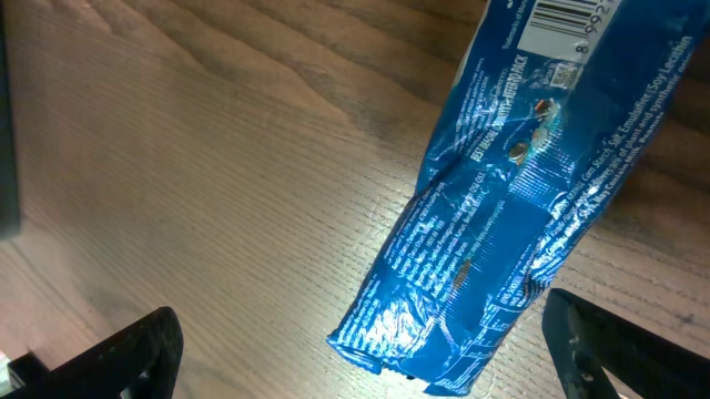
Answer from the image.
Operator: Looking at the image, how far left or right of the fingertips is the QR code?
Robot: 2.0 in to the right
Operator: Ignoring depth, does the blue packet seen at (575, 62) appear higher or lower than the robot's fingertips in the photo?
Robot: higher
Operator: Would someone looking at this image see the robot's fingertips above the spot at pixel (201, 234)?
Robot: no
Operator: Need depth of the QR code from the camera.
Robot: 3.4 in
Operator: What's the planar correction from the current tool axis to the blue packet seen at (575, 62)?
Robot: 2.1 in to the right / 2.6 in up
